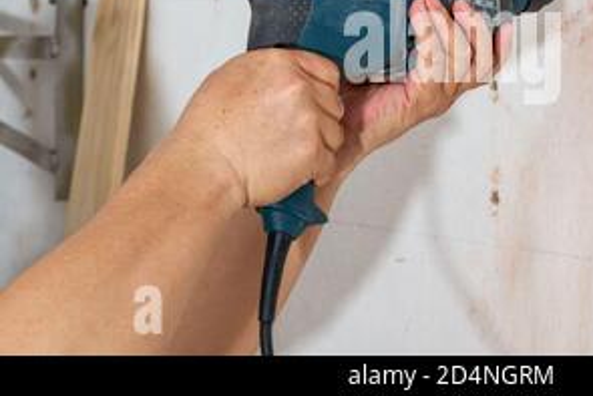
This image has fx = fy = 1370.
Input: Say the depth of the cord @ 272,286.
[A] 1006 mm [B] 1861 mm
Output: A
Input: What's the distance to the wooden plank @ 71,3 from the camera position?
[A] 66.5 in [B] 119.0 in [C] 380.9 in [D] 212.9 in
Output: A
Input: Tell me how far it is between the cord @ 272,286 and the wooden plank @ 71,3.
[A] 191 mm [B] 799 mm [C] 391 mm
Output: B
